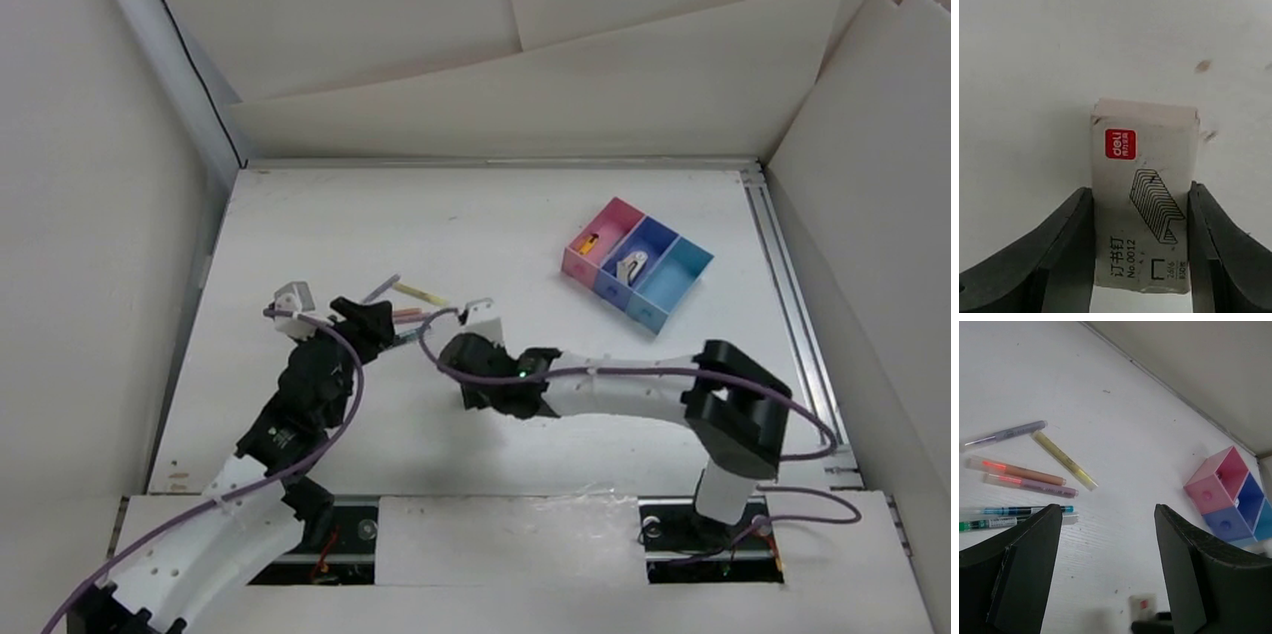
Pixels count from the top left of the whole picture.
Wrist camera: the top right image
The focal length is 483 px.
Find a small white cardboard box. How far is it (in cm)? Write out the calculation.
Position in the image: (1145, 191)
Edge pixels: (1134, 290), (1146, 104)
Apparent span = sqrt((1146 - 1134)**2 + (290 - 104)**2) = 186 px
True span ~ 5.7 cm
Depth = focal length * true span / apparent span = 483 * 5.7 / 186 = 14.8 cm
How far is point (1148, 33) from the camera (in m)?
0.189
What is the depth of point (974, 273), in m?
0.083
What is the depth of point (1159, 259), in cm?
14.4
